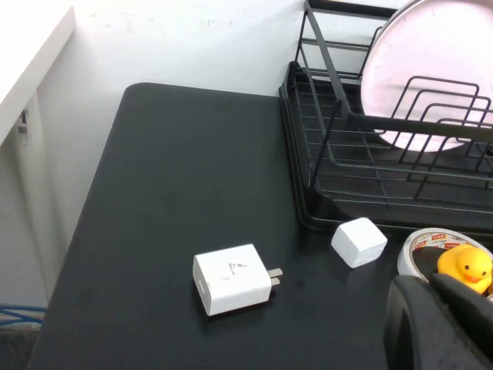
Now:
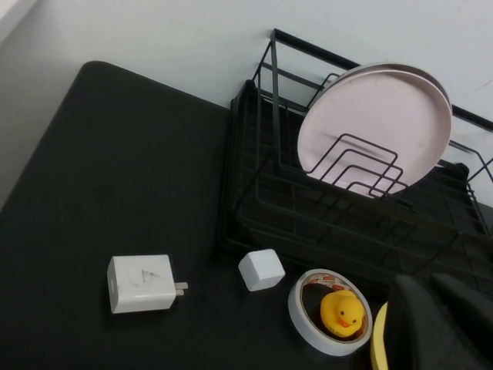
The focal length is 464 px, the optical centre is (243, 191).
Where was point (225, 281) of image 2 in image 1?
[321, 263]
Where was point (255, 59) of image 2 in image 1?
[293, 38]
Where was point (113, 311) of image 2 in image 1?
[209, 314]
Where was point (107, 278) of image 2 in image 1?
[194, 280]
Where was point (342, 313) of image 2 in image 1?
[467, 267]
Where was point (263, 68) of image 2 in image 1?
[303, 44]
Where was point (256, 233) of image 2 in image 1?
[341, 205]
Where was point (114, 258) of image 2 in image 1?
[196, 257]
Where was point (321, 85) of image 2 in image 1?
[370, 45]
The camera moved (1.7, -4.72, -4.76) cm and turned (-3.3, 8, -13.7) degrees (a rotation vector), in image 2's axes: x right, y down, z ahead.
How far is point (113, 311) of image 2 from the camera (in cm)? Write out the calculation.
In image 1: (209, 314)
Lens distortion: small
With the camera's turn undone = (209, 314) rotated by (3.3, -8, 13.7) degrees = (119, 269)
Disparity in y = 269 - 311 = -42 px
Pixels from centre = 269 - 191 = 78 px
Depth = (focal length * move down - pixels from centre * move ahead) / disparity = (464 * (-4.72) - 78 * (-4.76)) / (-42) = (-2190.08 - (-371.28)) / (-42) = -1818.8 / (-42) = 43.3 cm
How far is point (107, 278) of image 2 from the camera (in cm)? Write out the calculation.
In image 1: (194, 280)
Lens distortion: small
With the camera's turn undone = (194, 280) rotated by (3.3, -8, 13.7) degrees = (111, 233)
Disparity in y = 233 - 278 = -45 px
Pixels from centre = 233 - 191 = 42 px
Depth = (focal length * move down - pixels from centre * move ahead) / disparity = (464 * (-4.72) - 42 * (-4.76)) / (-45) = (-2190.08 - (-199.92)) / (-45) = -1990.16 / (-45) = 44.2 cm
